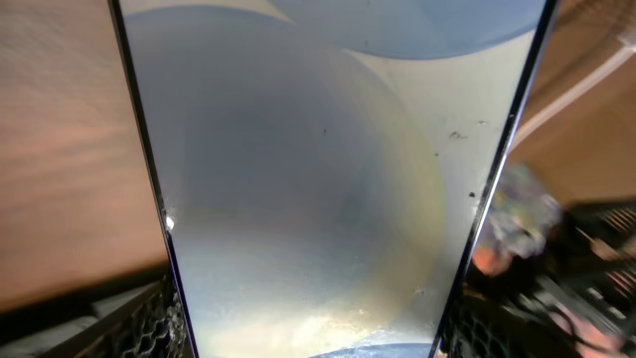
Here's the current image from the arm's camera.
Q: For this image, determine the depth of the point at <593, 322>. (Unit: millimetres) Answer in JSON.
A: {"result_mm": 280}
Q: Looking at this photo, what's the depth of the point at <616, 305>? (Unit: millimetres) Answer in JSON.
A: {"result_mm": 268}
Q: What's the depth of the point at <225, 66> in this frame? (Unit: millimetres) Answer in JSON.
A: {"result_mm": 63}
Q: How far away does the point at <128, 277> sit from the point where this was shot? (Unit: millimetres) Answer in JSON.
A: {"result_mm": 315}
